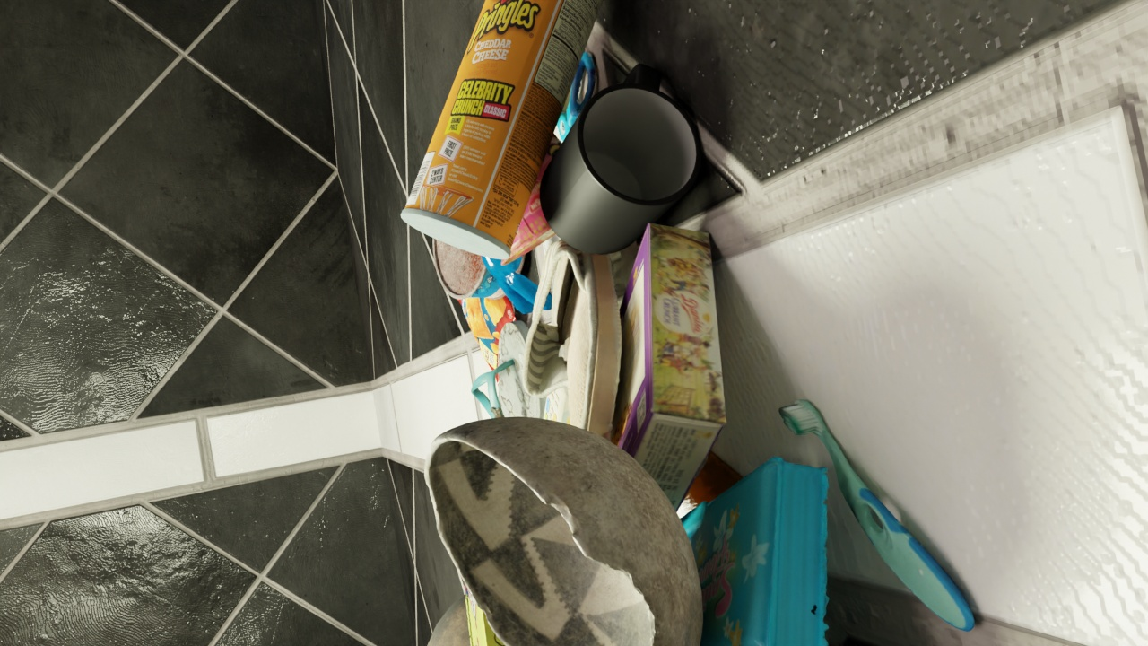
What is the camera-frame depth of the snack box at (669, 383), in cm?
50.0
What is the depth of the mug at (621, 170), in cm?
52.5
